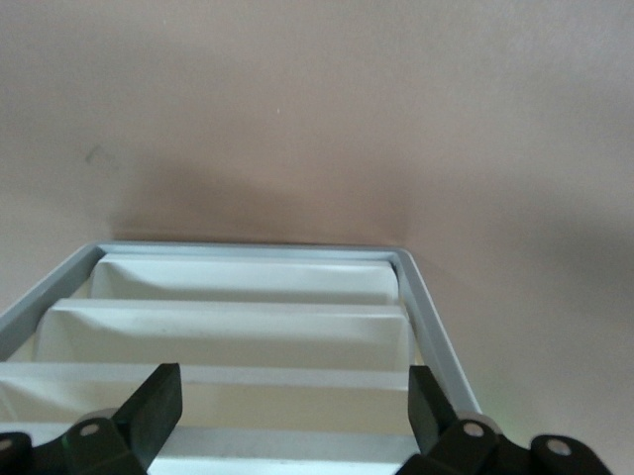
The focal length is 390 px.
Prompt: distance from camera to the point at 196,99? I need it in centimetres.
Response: Somewhere near 28.8 cm.

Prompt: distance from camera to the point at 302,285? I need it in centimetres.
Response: Somewhere near 33.5 cm.

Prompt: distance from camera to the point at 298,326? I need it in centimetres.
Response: Somewhere near 27.6 cm.

